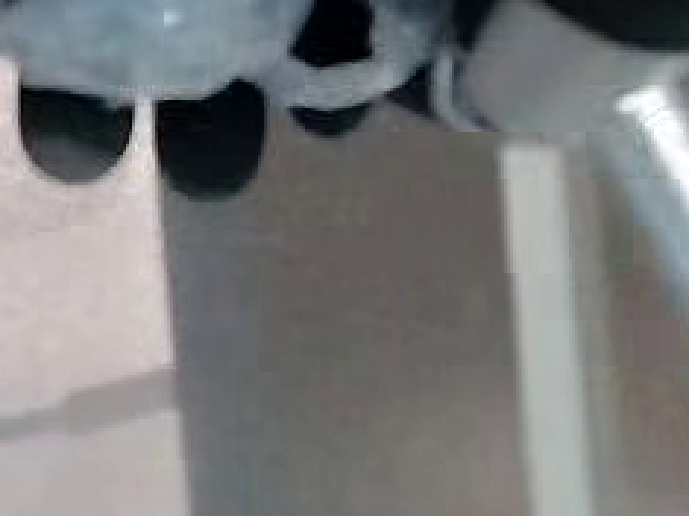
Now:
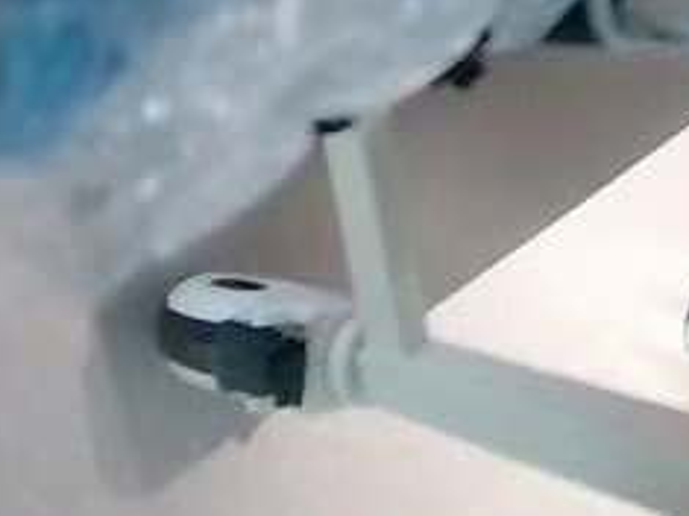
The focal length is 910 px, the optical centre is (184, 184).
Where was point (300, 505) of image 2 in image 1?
out of view
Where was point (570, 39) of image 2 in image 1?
on the gripper
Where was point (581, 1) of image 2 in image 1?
on the gripper
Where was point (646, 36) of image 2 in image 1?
on the gripper
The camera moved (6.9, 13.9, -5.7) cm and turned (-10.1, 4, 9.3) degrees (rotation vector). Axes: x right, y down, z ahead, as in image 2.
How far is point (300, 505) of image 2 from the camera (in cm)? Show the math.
Same point in image 1: out of view, so can't triangulate
Depth: about 79.0 cm
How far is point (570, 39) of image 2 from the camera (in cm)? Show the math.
Same point in image 1: it moves with the camera, so can't triangulate
Depth: about 12.4 cm
